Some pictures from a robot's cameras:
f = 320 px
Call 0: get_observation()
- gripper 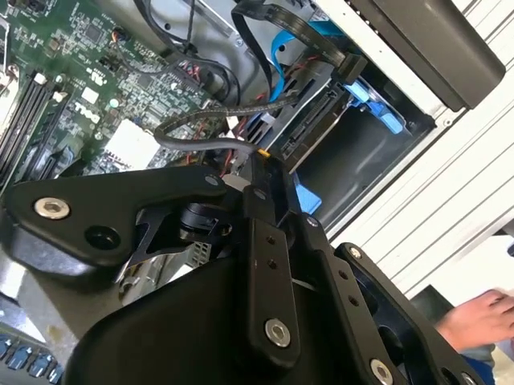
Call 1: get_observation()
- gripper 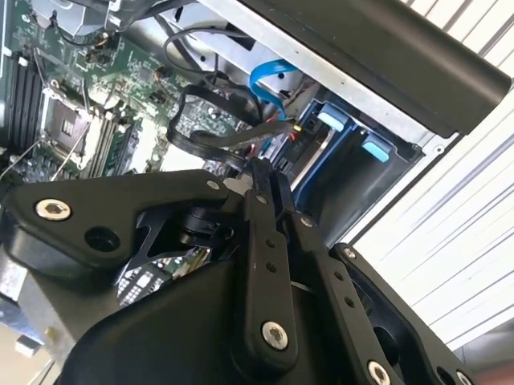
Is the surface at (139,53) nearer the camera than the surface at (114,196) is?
No.

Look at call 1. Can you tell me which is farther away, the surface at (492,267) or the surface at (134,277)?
The surface at (134,277).

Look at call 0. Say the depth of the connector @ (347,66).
Approx. 158 mm.

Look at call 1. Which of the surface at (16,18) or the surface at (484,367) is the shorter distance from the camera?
The surface at (16,18).

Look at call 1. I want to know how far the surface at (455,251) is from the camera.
Approx. 372 mm.

